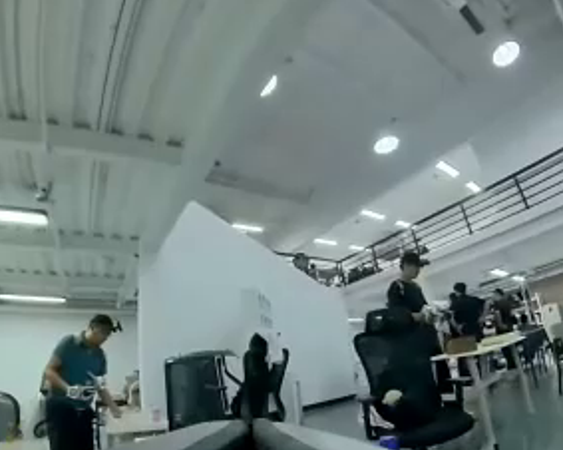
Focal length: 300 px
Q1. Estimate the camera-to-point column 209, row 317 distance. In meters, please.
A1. 3.80

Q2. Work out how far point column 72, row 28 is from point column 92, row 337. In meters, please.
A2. 2.25

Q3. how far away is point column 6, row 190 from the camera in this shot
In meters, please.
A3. 2.27

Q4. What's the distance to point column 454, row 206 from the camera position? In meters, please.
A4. 6.44

